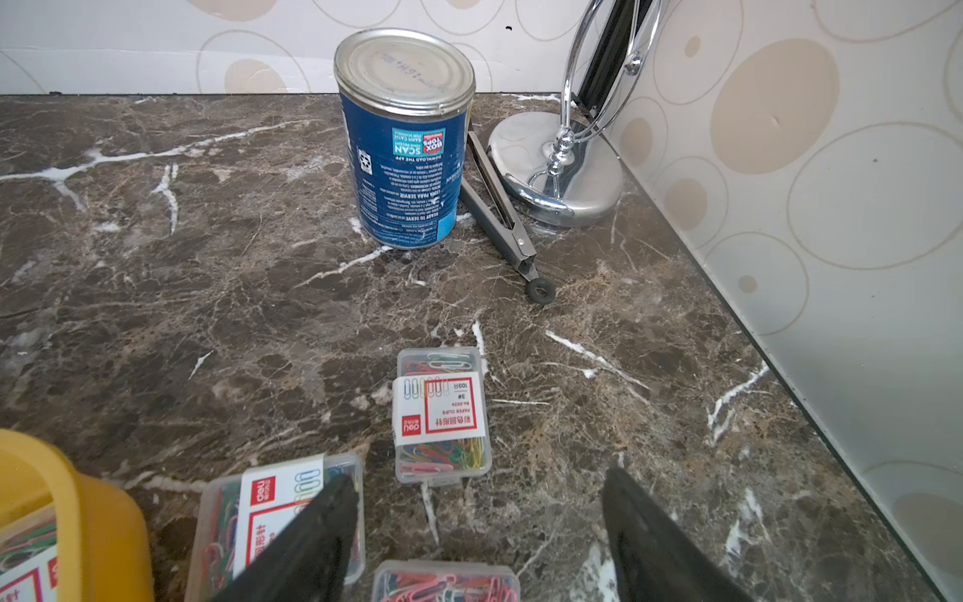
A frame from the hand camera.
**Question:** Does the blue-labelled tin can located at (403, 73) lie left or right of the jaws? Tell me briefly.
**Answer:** Going by the photo, left.

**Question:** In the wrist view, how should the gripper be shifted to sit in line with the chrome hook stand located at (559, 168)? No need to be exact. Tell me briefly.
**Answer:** That's 75 millimetres to the right and 47 millimetres up.

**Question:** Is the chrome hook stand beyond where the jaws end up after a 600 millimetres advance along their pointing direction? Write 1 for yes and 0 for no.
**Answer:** 0

